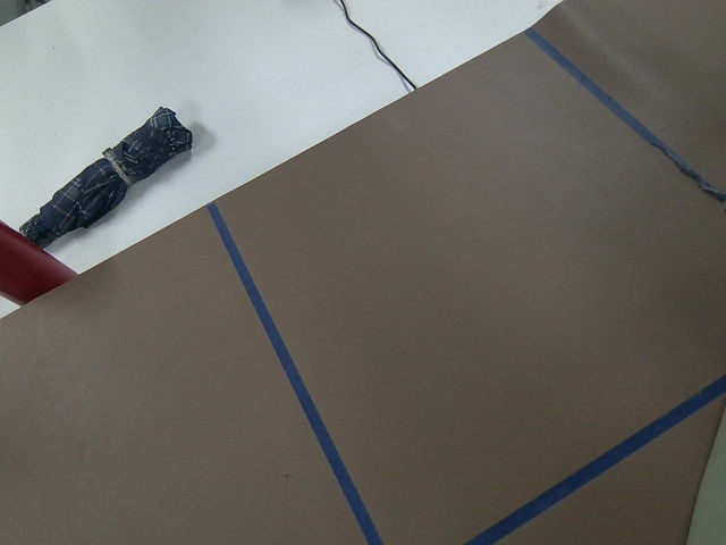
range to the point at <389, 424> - 43.0 cm
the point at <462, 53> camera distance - 73.2 cm
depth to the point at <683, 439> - 39.1 cm
